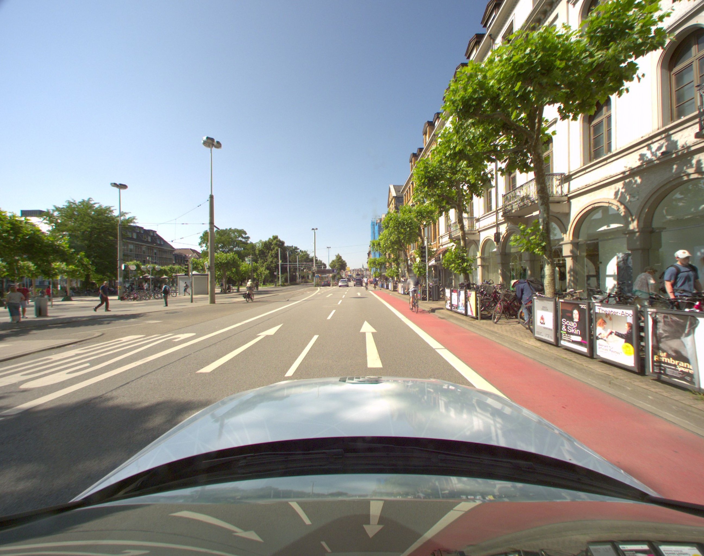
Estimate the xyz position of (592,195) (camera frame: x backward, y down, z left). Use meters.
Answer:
(-9.55, -2.88, -8.53)

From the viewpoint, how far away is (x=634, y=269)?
321 inches

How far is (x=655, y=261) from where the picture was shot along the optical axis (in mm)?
8570

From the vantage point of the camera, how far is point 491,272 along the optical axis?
18.0 m

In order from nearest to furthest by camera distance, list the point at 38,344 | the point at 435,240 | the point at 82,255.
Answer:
the point at 38,344
the point at 82,255
the point at 435,240

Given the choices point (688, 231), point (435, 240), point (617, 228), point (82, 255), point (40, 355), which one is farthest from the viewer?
point (435, 240)

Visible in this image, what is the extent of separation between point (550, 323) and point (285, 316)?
936 cm

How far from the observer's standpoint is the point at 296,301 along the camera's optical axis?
20518 mm

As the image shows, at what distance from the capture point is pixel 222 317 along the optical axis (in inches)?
473

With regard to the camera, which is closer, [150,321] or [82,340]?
[82,340]

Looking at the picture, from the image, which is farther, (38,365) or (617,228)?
(617,228)

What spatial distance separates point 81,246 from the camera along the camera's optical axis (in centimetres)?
3922

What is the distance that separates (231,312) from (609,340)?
48.3 feet

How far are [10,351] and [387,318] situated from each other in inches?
408

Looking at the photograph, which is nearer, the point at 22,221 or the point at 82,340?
the point at 82,340

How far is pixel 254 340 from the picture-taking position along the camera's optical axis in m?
6.96

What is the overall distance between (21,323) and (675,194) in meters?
24.9

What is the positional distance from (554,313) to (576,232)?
7.36m

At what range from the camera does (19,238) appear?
39.6 feet

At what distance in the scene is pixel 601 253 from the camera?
35.2 feet

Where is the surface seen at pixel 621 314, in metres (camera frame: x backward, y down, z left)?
(-3.98, 0.57, -4.00)

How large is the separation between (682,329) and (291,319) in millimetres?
9730

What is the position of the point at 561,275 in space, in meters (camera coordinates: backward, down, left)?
(-12.40, -0.02, -9.63)
